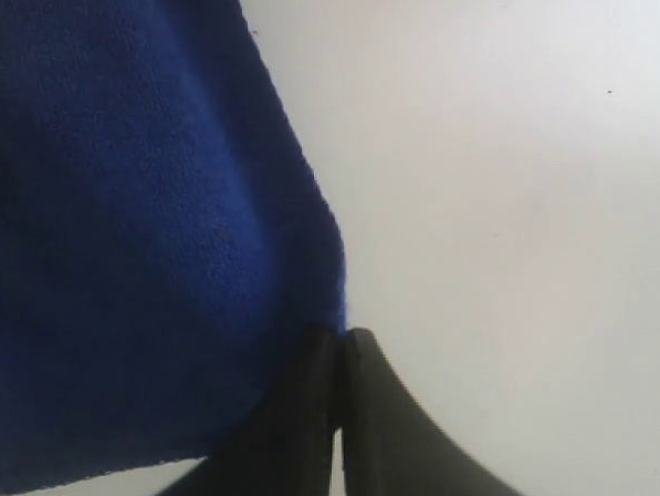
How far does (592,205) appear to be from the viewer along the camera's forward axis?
0.278 metres

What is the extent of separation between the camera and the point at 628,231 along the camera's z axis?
28.9 centimetres

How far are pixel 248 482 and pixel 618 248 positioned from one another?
276 mm

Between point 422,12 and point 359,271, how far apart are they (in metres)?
0.116

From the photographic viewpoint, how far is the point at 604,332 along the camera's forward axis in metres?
0.289

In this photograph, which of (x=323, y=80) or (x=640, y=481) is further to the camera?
(x=640, y=481)

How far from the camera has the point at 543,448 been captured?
0.926 ft

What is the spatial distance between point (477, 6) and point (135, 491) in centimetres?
24.7

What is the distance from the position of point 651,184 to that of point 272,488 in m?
0.296

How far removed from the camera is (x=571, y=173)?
0.271m

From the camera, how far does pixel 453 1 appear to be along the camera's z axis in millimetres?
239

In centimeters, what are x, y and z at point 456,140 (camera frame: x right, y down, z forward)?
(5.8, -4.9, 24.7)

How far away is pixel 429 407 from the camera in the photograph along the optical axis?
257 mm

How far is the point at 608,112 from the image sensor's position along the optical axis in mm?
276

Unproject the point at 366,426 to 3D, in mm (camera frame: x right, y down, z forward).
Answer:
(5, 26, 80)

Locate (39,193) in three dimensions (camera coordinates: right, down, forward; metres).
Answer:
(-0.083, -0.016, 0.158)

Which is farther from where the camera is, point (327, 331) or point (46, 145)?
point (46, 145)

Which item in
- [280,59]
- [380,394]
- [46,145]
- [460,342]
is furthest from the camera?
[460,342]

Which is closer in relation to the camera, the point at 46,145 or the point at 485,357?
the point at 46,145

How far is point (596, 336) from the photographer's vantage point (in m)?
0.287

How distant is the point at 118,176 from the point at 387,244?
12.1cm

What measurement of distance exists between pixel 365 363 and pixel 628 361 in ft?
0.835

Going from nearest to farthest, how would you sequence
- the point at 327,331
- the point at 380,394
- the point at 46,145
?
the point at 380,394, the point at 327,331, the point at 46,145
